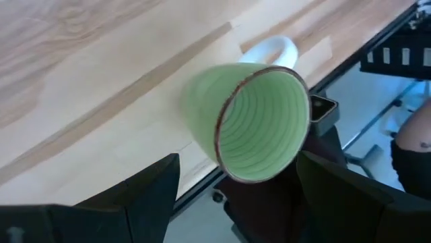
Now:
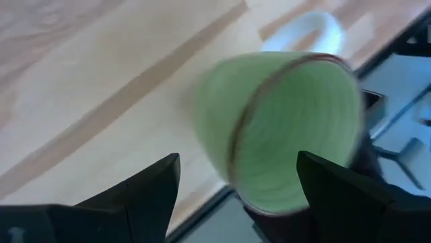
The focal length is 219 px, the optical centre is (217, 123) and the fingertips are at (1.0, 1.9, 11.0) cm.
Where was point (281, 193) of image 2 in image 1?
[252, 168]
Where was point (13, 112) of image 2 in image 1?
[38, 102]
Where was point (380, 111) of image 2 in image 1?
[336, 115]
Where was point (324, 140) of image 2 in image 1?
[284, 132]
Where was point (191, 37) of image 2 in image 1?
[185, 48]
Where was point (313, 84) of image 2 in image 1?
[276, 88]
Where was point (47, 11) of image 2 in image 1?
[74, 23]
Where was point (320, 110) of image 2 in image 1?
[282, 109]
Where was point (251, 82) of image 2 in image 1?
[228, 86]
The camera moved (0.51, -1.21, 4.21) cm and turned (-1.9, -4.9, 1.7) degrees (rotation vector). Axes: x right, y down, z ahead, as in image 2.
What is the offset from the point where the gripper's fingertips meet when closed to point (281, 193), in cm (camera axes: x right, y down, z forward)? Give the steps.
Match in image 1: (252, 168)
Lens distortion: small
Corrected for the turn = (252, 168) rotated by (1.9, 4.9, -1.7) degrees = (272, 160)
Shift in y = 160 - 193 = -33 px
Pixels from centre = 160 - 123 = 37 px
Depth = (focal length * move down - pixels from centre * move ahead) / shift = (219 * (-1.21) - 37 * 4.21) / (-33) = (-264.99 - 155.77) / (-33) = -420.76 / (-33) = 12.8 cm
Right of the camera = (x - centre x) * depth / focal length = (281 - 217) * 12.8 / 219 = 3.7 cm
Down from the camera = (y - centre y) * depth / focal length = (193 - 123) * 12.8 / 219 = 4.1 cm
From the fingertips = (right, down, depth) - fingertips = (3.7, 4.1, 12.8) - (1.0, 1.9, 11.0) = (2.7, 2.2, 1.8) cm
Would the fingertips close on that exact spot? no
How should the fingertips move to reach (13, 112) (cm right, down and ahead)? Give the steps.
Match in image 1: (38, 102)
Lens distortion: small
Corrected for the turn = (38, 102) rotated by (1.9, 4.9, -1.7) degrees = (66, 101)
Shift in x = 66 - 13 = 53 px
Pixels from centre = 66 - 217 = -151 px
Depth = (focal length * move right - pixels from centre * move ahead) / shift = (219 * 0.51 - (-151) * 4.21) / 53 = (111.69 - (-635.71)) / 53 = 747.4 / 53 = 14.1 cm
Right of the camera ≈ -13.3 cm
Down from the camera ≈ -0.7 cm
From the fingertips = (right, down, depth) - fingertips = (-13.3, -0.7, 14.1) - (1.0, 1.9, 11.0) = (-14.3, -2.6, 3.1) cm
Would the fingertips close on that exact spot? no
